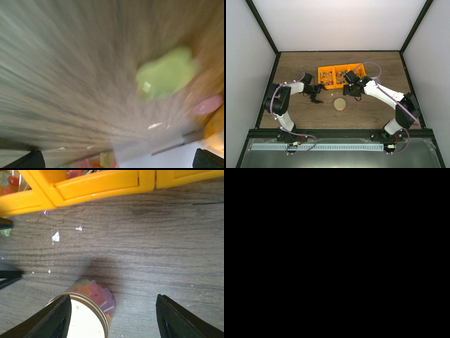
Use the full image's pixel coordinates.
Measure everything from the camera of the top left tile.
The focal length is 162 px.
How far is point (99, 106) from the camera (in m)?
0.065
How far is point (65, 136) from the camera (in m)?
0.088
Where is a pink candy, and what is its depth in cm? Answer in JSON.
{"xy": [207, 104], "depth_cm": 12.4}
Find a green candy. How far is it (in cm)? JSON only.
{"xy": [165, 76], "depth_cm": 5.9}
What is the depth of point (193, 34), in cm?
4.2
